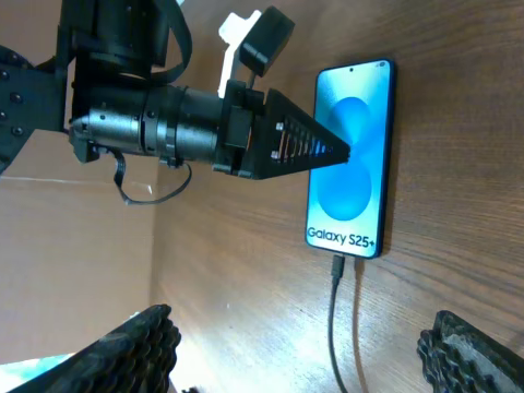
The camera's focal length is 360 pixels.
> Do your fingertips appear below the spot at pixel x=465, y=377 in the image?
no
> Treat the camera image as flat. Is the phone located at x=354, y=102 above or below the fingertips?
above
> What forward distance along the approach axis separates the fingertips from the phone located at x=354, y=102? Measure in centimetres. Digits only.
23.2
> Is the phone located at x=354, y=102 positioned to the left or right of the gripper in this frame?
right
